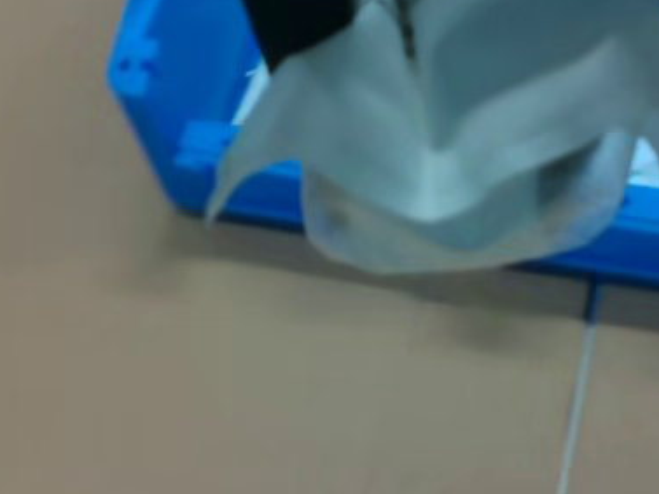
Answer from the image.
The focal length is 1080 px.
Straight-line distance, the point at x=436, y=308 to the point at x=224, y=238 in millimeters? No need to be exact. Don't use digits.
One hundred five millimetres
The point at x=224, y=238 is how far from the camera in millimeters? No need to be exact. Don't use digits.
Five hundred millimetres
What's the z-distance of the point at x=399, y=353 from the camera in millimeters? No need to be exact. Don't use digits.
Four hundred fifty-four millimetres
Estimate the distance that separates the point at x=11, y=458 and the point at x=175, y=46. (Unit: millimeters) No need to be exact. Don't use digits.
One hundred eighty-four millimetres
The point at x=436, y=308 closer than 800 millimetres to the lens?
Yes
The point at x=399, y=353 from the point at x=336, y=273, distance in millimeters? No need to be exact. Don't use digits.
Fifty-one millimetres
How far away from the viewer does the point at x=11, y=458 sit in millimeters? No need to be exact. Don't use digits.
Four hundred thirty-seven millimetres
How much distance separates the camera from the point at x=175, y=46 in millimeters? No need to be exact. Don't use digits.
Four hundred seventy-seven millimetres
